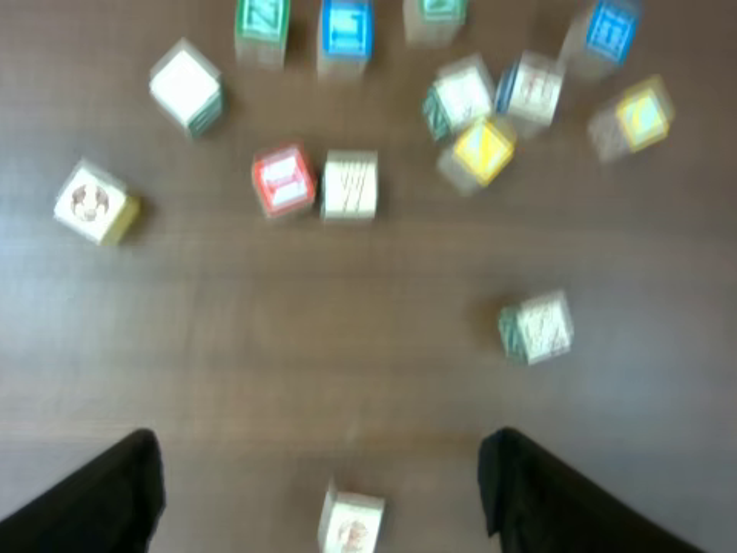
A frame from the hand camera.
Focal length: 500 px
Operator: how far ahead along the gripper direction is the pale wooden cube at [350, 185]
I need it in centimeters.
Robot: Roughly 22 centimeters.
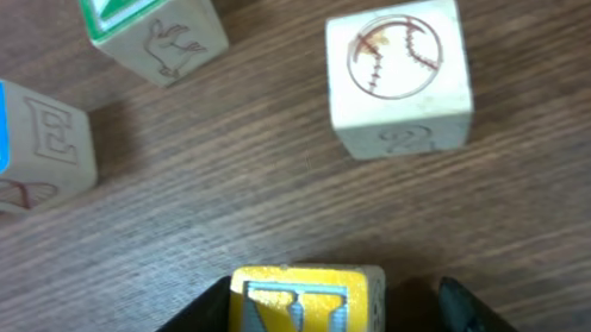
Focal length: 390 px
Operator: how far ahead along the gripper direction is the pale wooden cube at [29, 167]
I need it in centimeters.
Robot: Roughly 3 centimeters.
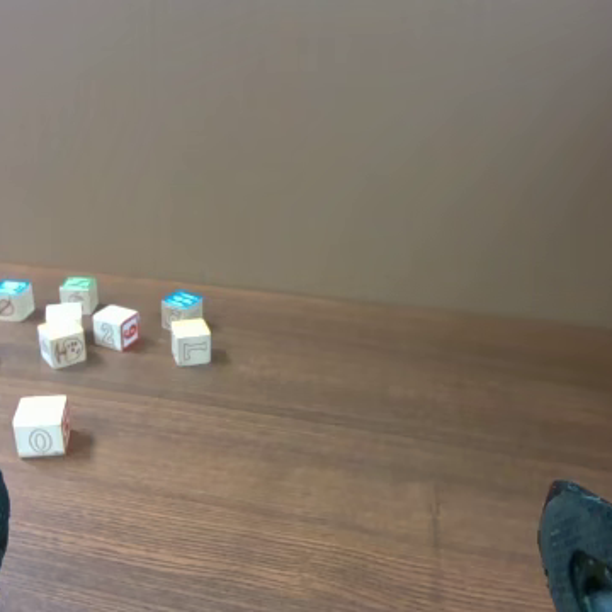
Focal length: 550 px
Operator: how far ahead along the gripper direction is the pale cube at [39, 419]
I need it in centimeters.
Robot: Roughly 22 centimeters.
